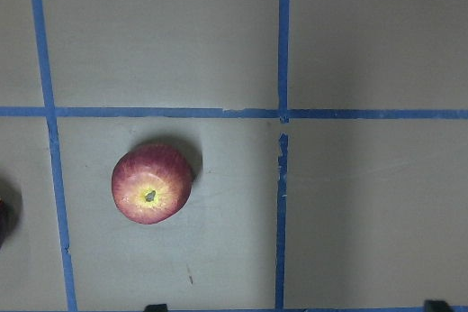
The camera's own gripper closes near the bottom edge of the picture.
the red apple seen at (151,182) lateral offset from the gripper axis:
Left: 114 mm.
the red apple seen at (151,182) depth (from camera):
383 mm.
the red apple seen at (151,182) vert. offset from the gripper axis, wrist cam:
Up: 12 mm.
